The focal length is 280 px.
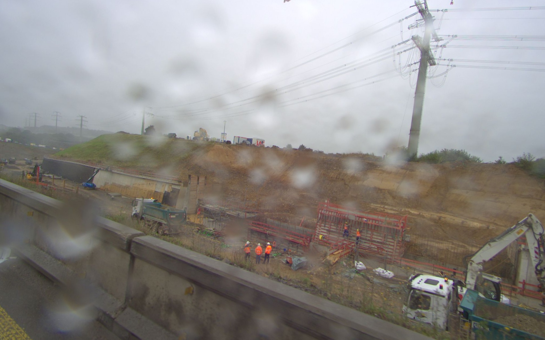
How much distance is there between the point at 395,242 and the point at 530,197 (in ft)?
86.5

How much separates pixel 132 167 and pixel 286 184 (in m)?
43.4

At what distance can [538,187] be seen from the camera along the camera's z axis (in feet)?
135

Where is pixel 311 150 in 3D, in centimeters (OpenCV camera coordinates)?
(960, -656, 7070)

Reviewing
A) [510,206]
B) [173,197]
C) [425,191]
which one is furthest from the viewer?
[173,197]

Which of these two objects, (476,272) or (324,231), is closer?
(476,272)

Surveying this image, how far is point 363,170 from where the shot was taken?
6030 cm

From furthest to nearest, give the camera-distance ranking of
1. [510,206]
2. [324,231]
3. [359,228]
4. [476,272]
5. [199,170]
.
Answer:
[199,170], [510,206], [324,231], [359,228], [476,272]

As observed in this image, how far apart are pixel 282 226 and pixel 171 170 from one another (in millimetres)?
34546

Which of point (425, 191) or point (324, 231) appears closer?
point (324, 231)

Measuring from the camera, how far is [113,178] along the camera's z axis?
73022mm

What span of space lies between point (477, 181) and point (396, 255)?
29.9 meters

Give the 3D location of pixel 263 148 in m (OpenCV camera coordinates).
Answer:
(-2.77, -7.36, 74.47)

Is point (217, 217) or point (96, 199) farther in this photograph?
point (96, 199)

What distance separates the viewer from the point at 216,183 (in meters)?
61.6

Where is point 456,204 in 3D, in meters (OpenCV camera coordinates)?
(31.24, 4.53, 47.95)

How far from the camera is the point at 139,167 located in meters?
72.5

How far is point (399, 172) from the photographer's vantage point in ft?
184

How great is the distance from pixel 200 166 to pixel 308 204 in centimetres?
2581

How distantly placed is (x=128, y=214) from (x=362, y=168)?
1807 inches

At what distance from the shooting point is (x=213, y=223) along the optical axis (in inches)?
1792

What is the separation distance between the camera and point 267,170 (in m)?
67.3

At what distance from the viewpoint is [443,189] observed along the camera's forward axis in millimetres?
51499
